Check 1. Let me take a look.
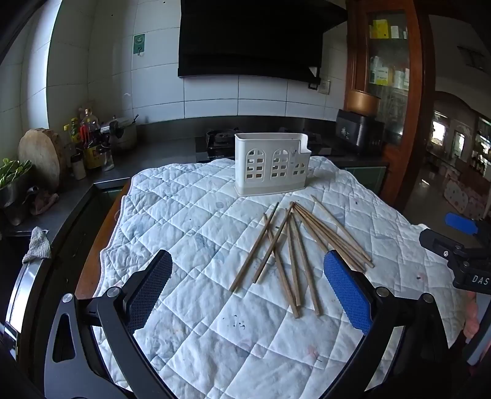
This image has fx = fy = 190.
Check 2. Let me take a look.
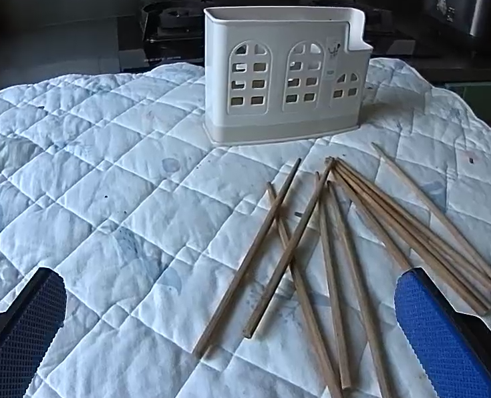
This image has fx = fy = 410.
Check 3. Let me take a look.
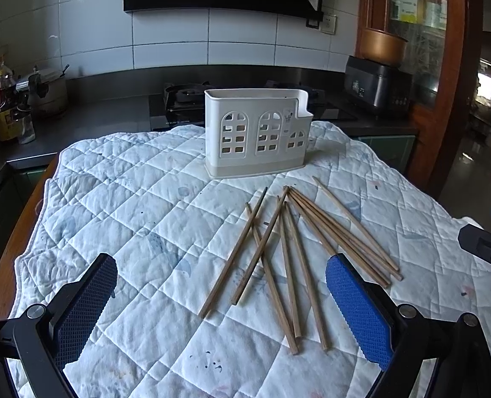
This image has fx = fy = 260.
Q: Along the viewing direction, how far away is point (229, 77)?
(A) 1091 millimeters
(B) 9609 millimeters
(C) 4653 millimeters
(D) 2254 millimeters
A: A
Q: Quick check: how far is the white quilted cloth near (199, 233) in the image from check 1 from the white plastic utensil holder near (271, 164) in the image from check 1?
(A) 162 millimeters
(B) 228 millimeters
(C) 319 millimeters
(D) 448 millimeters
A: B
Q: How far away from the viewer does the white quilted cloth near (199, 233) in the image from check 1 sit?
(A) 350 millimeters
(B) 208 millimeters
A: A
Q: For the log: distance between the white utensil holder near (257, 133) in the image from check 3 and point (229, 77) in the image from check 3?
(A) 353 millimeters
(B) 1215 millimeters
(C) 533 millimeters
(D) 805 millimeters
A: D
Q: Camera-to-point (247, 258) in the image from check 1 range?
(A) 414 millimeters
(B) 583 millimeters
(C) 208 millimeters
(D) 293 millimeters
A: D
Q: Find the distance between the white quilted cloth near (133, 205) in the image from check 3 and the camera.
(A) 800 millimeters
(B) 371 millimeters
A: B
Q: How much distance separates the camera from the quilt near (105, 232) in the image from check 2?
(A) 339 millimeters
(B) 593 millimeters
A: A
